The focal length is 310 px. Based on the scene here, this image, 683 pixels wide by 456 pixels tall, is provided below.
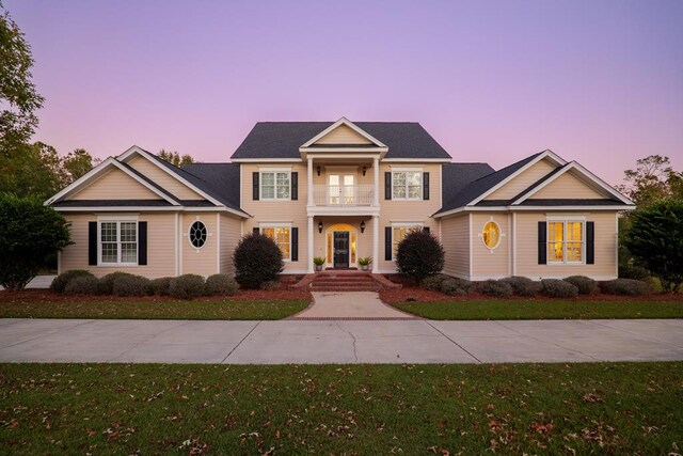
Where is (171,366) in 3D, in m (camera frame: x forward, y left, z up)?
(5.66, 3.08, -2.51)

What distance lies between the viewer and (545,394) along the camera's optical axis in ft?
15.1

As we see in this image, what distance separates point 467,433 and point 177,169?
17.8m

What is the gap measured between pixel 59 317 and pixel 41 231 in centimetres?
622

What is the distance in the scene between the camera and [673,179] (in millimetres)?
25984

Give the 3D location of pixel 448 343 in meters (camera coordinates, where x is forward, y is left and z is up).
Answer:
(7.20, -2.47, -2.66)

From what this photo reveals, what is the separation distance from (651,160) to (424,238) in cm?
4326

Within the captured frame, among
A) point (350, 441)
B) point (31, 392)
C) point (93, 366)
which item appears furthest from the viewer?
point (93, 366)

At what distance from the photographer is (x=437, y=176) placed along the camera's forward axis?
1873 centimetres

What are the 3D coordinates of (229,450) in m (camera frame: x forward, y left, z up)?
(3.35, 1.20, -2.38)

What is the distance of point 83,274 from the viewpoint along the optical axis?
45.2 ft

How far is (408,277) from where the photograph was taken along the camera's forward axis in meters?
16.8

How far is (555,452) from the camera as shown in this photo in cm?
339

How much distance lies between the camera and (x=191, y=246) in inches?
596

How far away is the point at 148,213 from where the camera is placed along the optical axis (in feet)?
48.6

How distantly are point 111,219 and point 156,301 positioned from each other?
581cm

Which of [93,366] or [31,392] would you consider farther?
[93,366]

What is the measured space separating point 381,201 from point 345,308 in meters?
8.83

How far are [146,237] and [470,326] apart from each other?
47.3 feet

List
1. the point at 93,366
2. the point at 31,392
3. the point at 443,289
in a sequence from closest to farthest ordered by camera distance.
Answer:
the point at 31,392 < the point at 93,366 < the point at 443,289

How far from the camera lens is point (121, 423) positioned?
151 inches

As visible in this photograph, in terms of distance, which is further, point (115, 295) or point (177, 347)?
point (115, 295)

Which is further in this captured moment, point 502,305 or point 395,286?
point 395,286
